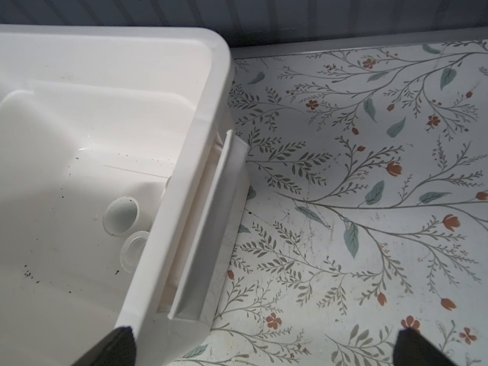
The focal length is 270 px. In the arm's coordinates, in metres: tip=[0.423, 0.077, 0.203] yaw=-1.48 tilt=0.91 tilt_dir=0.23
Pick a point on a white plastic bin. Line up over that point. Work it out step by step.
White plastic bin: pixel (181, 188)
Where the gripper would land: (296, 328)
Offset right in the image ≈ -0.045 m
Offset up in the image ≈ 0.067 m
Image right, in the arm's axes = (cos(yaw), sin(yaw)) = (cos(-1.48), sin(-1.48)) = (0.091, -0.996)
Image up, in the arm's axes = (-sin(yaw), cos(yaw)) = (0.996, 0.091)
Move = offset right × image right + offset up × image up = -0.045 × (0.091, -0.996) + 0.067 × (0.996, 0.091) = (0.063, 0.051) m
New position = tip + move = (0.423, 0.077) + (0.063, 0.051) = (0.486, 0.128) m
Length of the move = √(0.063² + 0.051²) = 0.081 m
Lined up before moving (within 0.02 m)? 0.081 ≥ 0.02, so no
